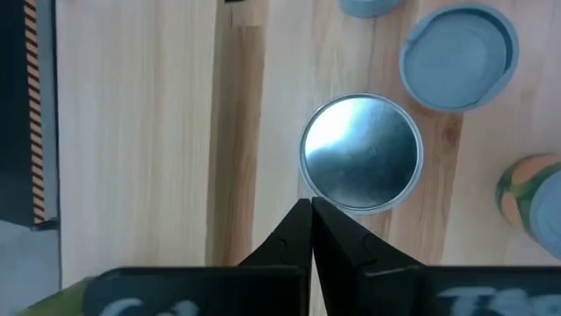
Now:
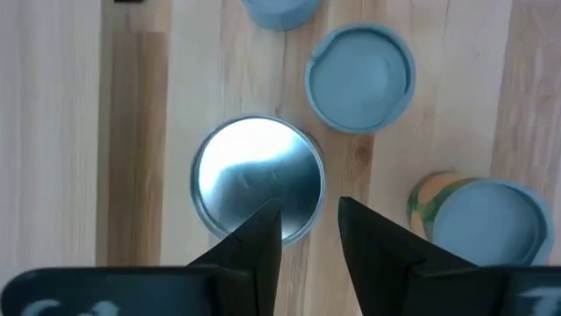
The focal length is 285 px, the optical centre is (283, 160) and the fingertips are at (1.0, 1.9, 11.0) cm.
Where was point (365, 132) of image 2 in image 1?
[458, 111]
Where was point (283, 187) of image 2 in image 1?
[381, 160]
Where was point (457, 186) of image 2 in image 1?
[558, 167]
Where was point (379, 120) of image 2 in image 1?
[474, 99]
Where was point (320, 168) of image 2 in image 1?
[418, 143]
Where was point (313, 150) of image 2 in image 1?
[411, 126]
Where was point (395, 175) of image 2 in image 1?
[485, 156]
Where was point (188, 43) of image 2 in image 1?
[282, 34]
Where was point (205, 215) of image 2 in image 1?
[309, 180]
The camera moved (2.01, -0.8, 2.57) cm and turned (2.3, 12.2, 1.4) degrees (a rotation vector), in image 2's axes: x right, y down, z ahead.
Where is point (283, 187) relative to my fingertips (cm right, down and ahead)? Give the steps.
In image 1: (381, 160)
Lens distortion: small
Without the rotation = (381, 160) rotated by (-2.3, -12.2, -1.4) degrees = (317, 170)
Shift in x = 317 - 283 = 34 px
Pixels from centre = 317 - 283 = 34 px
Depth = (focal length * move right - pixels from centre * move ahead) / shift = (285 * 2.01 - 34 * 2.57) / 34 = (572.85 - 87.38) / 34 = 485.47 / 34 = 14.3 cm
Right of the camera = (x - centre x) * depth / focal length = (283 - 283) * 14.3 / 285 = 0.0 cm
Down from the camera = (y - centre y) * depth / focal length = (187 - 160) * 14.3 / 285 = 1.4 cm
Offset = (right, down, depth) - fingertips = (0.0, 1.4, 14.3) - (1.0, 1.9, 11.0) = (-1.0, -0.5, 3.3) cm
Between the fingers? no
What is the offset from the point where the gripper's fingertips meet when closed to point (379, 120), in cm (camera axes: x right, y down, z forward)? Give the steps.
In image 1: (474, 99)
Lens distortion: small, but the parallax is too slight for a reliable depth
Depth by eye ~ 17.0 cm
Right of the camera = (x - centre x) * depth / focal length = (379 - 283) * 17.0 / 285 = 5.7 cm
Down from the camera = (y - centre y) * depth / focal length = (120 - 160) * 17.0 / 285 = -2.4 cm
Offset = (right, down, depth) - fingertips = (5.7, -2.4, 17.0) - (1.0, 1.9, 11.0) = (4.7, -4.3, 6.0) cm
Between the fingers? no
